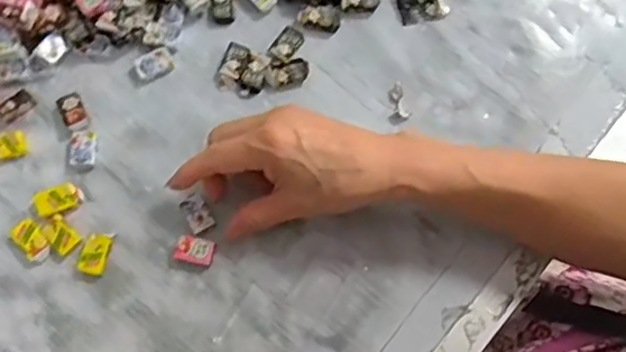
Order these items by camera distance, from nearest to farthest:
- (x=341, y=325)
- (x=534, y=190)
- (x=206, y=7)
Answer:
(x=534, y=190) → (x=341, y=325) → (x=206, y=7)

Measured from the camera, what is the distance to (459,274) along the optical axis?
439 mm

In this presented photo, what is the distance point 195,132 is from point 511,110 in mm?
232

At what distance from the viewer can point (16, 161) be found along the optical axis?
458 mm

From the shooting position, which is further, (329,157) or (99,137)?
(99,137)

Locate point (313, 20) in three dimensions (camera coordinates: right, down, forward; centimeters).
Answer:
(0.0, -11.8, 48.1)

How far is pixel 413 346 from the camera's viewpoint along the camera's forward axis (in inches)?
16.78

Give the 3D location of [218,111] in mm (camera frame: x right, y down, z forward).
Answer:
(-70, -48, 468)

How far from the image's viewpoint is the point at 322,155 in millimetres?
389

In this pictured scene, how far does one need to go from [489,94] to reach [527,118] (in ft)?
0.11

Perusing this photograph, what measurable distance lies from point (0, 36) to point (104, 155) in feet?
0.37

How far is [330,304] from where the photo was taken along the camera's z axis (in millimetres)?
433

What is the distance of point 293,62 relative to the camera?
1.534 ft

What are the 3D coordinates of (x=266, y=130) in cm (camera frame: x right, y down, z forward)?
(-2.9, -2.8, 39.3)

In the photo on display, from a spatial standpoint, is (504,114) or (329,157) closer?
(329,157)

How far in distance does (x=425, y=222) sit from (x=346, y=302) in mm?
79

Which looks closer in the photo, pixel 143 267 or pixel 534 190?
pixel 534 190

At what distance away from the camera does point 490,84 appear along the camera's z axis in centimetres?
47.0

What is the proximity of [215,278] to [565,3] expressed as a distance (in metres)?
0.33

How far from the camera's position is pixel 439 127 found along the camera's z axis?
0.46m

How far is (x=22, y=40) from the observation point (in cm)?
46.6

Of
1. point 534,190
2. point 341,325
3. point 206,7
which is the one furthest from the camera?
point 206,7

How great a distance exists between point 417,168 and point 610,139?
171 mm
